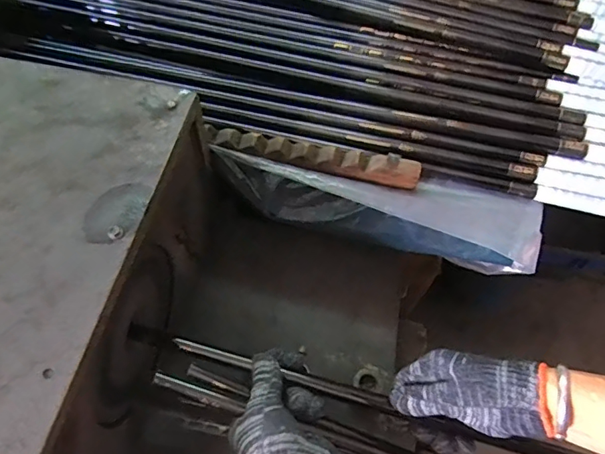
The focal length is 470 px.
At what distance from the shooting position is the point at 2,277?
1.148 feet

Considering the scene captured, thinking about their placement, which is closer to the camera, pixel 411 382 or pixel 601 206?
pixel 411 382

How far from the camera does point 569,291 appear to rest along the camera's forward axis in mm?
1441

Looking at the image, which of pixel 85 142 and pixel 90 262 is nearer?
pixel 90 262

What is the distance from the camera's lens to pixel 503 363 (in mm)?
386

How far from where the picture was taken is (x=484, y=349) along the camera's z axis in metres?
1.334

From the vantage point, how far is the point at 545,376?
14.40 inches

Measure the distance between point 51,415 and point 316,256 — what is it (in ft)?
1.231

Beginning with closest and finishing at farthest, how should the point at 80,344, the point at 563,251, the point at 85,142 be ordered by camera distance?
the point at 80,344 < the point at 85,142 < the point at 563,251

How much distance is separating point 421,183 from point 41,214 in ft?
1.296

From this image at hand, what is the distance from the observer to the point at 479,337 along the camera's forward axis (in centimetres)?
135.1

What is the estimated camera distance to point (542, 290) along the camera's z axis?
1436 mm

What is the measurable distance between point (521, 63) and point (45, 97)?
53.8 cm

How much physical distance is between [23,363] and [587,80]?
25.81 inches

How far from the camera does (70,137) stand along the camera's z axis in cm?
42.1

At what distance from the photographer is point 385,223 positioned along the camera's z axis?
1.787ft

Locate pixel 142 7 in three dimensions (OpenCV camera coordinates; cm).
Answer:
(-21.1, -29.0, 62.1)

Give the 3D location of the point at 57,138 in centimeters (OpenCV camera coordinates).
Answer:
(-22.1, -8.0, 42.0)

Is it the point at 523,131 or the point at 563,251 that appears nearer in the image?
the point at 523,131

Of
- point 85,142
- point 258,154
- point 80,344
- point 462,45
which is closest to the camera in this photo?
point 80,344

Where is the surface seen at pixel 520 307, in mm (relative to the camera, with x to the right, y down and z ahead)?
(657, 242, 1415)

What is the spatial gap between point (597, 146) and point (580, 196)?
5.8 centimetres

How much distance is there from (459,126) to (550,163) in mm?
111
